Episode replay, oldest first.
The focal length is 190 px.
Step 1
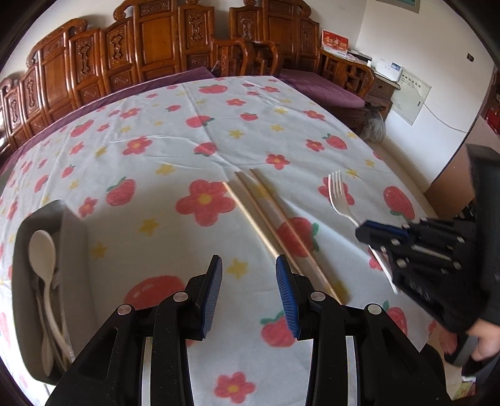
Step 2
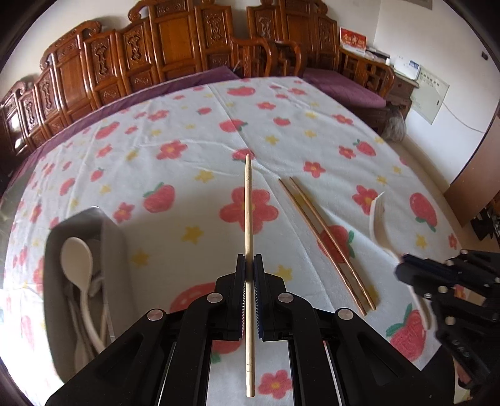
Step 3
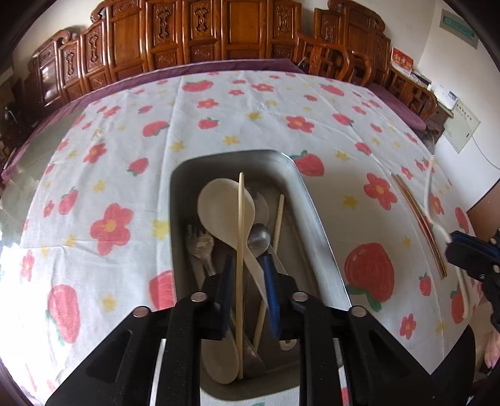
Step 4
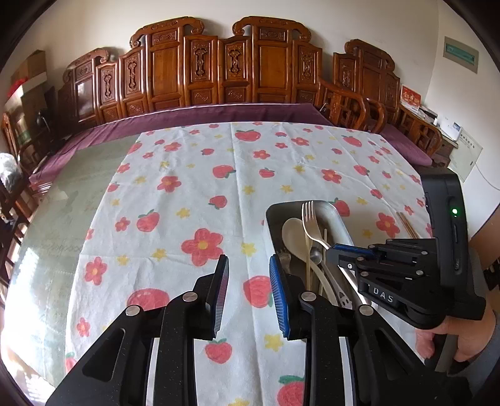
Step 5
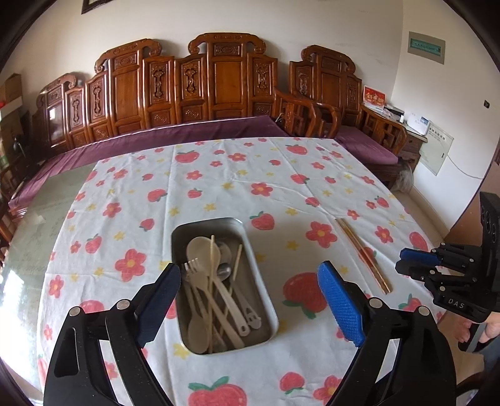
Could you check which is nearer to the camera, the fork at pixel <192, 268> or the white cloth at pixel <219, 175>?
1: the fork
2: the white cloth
1

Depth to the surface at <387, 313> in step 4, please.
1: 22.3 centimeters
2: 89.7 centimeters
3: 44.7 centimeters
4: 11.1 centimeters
1

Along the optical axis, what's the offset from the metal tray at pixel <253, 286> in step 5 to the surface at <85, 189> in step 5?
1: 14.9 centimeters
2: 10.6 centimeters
1

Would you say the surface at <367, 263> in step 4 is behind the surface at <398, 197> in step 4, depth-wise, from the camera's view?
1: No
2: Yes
1

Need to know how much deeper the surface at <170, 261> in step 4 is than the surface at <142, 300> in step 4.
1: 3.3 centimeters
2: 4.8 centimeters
2

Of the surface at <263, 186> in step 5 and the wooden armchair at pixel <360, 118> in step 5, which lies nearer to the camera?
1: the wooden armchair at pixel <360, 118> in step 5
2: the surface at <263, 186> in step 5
2

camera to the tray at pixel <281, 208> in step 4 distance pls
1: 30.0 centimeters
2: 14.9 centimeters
1

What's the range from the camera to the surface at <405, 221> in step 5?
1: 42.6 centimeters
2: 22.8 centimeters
1

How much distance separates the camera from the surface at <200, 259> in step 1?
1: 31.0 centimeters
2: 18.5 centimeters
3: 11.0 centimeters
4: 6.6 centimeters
2

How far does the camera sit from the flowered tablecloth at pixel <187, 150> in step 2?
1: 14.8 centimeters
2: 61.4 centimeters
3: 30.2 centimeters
3

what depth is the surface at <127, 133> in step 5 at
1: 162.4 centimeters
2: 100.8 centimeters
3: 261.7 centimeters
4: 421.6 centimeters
2

